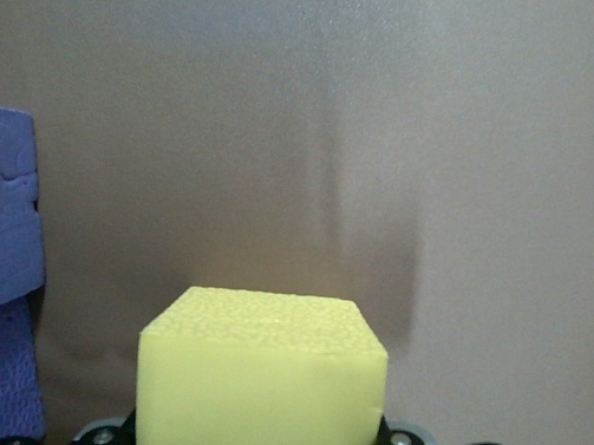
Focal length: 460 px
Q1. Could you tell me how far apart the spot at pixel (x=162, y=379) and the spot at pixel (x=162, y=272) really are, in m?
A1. The distance is about 0.065 m.

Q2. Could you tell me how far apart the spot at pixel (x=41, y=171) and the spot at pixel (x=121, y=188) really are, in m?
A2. The distance is about 0.028 m.

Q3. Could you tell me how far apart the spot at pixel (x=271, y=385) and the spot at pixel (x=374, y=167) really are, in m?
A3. The distance is about 0.086 m.

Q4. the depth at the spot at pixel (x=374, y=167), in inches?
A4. Depth: 6.3 in.

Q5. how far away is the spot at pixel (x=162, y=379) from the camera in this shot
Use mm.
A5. That's 104 mm.

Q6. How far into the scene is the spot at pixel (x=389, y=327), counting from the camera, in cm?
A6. Roughly 16.7 cm.

